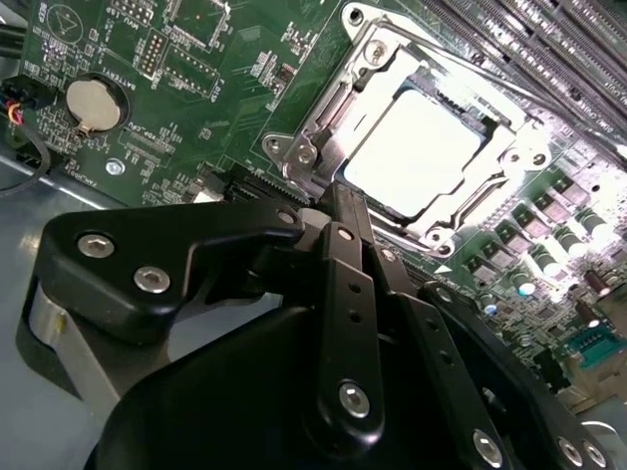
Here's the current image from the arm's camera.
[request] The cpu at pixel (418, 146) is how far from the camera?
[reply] About 0.15 m
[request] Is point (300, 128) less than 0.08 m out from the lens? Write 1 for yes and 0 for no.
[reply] 0
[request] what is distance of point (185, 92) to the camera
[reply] About 0.15 m
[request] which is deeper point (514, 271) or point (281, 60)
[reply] Point (514, 271)
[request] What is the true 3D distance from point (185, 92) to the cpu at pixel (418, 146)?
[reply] About 0.09 m
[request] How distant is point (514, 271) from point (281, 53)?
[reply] About 0.15 m
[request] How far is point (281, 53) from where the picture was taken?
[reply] About 0.14 m
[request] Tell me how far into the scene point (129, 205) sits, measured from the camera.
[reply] About 0.18 m
